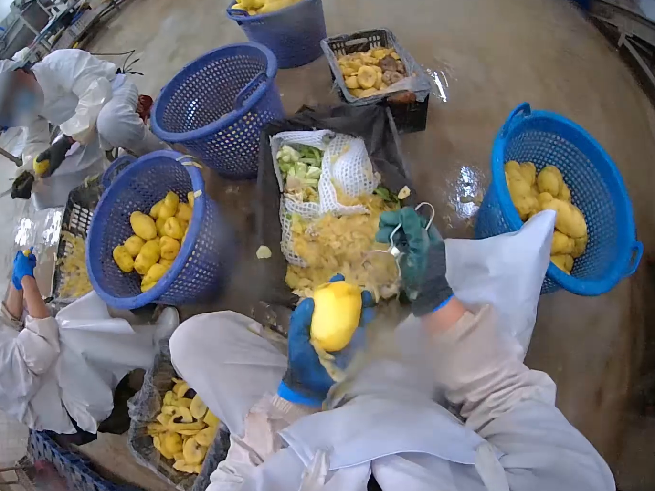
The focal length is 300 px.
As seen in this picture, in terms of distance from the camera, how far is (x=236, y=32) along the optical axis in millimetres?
1650

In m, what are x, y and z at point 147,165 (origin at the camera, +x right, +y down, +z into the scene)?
(-0.540, -0.249, 0.749)

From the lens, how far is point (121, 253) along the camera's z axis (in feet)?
2.439

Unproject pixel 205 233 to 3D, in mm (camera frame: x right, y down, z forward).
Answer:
(-301, -31, 686)

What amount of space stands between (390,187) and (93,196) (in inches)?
41.44

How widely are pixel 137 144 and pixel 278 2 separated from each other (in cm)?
79.4

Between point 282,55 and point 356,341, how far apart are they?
1.203 meters

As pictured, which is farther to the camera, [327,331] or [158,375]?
[158,375]

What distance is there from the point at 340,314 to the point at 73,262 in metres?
1.039

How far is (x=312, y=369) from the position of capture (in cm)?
36.3

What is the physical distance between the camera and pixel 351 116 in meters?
0.668

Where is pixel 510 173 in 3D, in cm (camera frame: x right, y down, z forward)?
(49.2, -18.8, 65.4)

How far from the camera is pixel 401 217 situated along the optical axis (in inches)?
15.11

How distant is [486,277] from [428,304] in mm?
111

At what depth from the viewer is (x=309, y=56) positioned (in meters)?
1.115

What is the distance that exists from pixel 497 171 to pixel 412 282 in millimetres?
352

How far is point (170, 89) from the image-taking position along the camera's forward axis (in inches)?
32.32

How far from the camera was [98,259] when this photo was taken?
0.676 metres

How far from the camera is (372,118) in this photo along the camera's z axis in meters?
0.657
